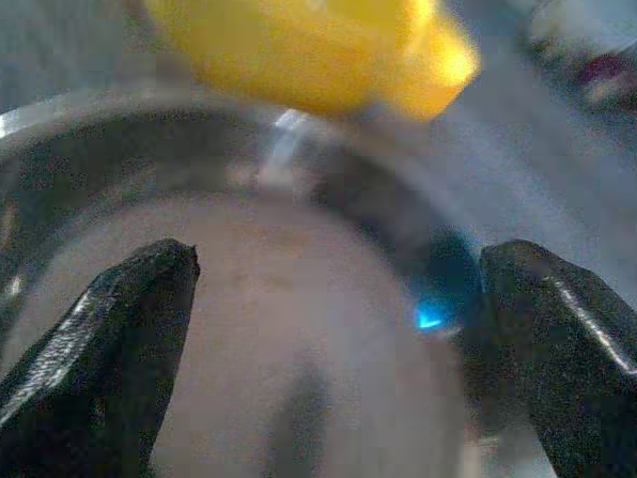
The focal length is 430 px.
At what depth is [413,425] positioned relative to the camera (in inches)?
5.50

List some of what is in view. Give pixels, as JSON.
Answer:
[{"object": "yellow bowl", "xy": [306, 50]}]

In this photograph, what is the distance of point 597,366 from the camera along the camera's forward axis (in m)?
0.06

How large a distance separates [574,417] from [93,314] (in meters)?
0.08

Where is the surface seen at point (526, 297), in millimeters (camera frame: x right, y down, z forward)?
(38, 11, 77)

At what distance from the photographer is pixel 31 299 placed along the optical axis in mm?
116

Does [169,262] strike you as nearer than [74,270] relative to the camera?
Yes

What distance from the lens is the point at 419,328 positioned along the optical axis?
156 millimetres

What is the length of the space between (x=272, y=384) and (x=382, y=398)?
38 millimetres

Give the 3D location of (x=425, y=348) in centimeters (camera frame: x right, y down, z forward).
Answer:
(3.8, 3.8, 15.2)

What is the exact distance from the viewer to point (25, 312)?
0.11 metres

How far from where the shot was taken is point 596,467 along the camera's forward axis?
0.202 feet

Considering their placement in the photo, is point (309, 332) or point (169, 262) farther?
point (309, 332)

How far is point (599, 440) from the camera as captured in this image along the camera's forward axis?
0.06 meters

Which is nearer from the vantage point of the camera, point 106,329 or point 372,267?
point 106,329

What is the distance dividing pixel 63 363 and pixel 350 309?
108 millimetres

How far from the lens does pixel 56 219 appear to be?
0.12m

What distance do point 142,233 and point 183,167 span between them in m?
0.03
